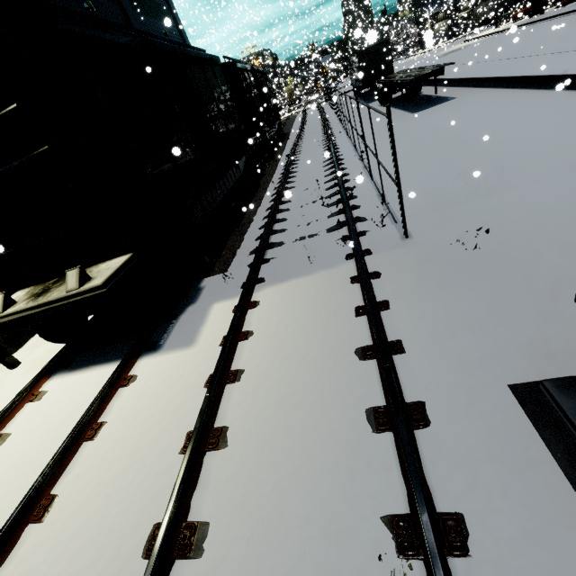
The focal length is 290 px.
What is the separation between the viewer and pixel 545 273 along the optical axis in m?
3.37

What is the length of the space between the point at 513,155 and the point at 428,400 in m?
7.73

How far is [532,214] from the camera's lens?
170 inches

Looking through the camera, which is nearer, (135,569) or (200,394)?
(135,569)

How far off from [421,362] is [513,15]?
58.6 m

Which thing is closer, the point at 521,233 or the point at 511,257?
the point at 511,257

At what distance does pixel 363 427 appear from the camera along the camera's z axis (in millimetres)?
2682

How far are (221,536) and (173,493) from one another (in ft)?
1.92

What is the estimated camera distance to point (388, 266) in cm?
455

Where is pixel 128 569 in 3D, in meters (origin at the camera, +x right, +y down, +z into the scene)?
(-1.35, 2.37, 2.43)

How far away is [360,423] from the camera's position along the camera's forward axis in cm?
272

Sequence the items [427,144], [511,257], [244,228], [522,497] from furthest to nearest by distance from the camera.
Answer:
1. [427,144]
2. [244,228]
3. [511,257]
4. [522,497]

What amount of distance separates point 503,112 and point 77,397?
15.0 metres

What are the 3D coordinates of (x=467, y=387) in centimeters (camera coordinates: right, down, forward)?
(165, 92, 265)

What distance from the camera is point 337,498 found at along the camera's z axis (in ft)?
7.57

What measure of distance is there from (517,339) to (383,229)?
323cm

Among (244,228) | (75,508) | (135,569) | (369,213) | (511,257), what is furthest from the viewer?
(244,228)

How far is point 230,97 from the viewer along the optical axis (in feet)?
41.1

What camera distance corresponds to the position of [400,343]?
3.26 m

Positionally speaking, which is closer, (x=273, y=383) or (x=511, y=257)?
(x=273, y=383)

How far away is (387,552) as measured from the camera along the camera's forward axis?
1.95 metres

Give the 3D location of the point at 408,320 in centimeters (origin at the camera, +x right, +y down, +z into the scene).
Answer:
(147, 40, 351)

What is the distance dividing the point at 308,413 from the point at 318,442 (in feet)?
1.06
